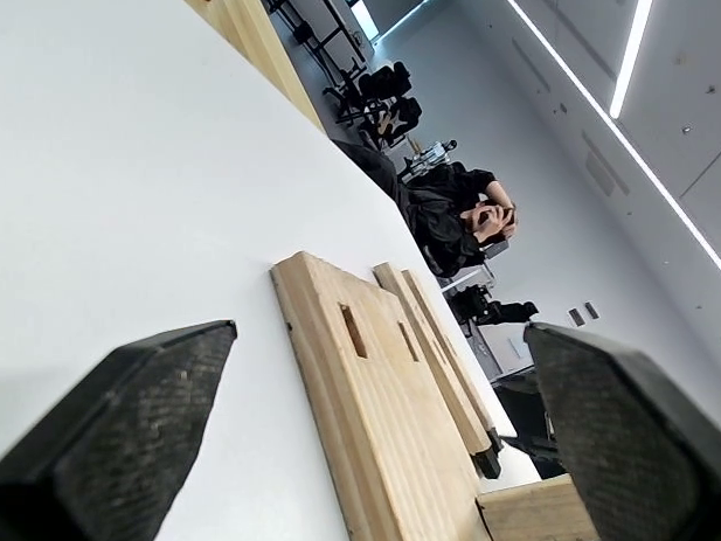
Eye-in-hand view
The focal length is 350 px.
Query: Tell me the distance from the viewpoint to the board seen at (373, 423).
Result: Maybe 17.1 cm.
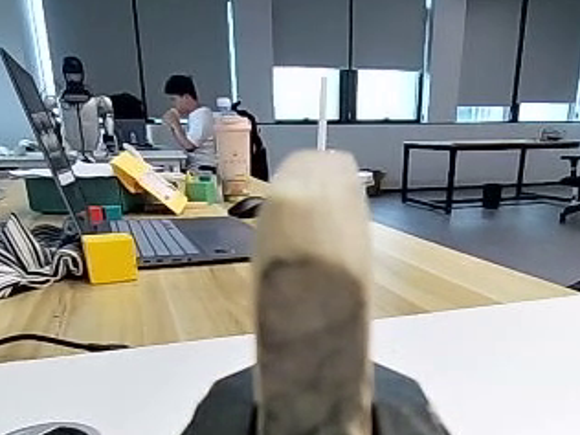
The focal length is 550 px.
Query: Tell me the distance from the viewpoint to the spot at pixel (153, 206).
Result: Maybe 82.6 cm.
